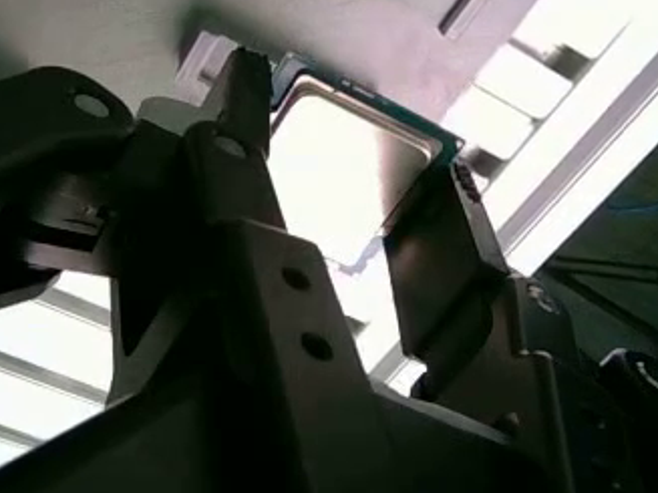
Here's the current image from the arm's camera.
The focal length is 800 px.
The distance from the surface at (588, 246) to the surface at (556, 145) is 1199mm.
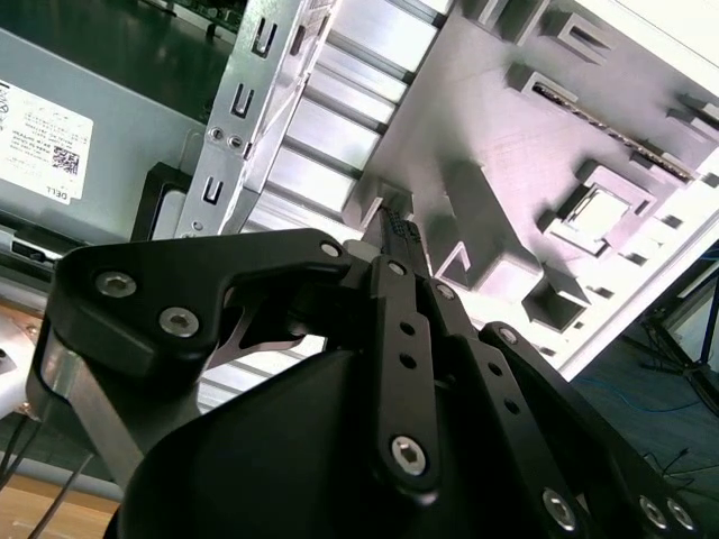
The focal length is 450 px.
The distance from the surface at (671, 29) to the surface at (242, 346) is 333mm.
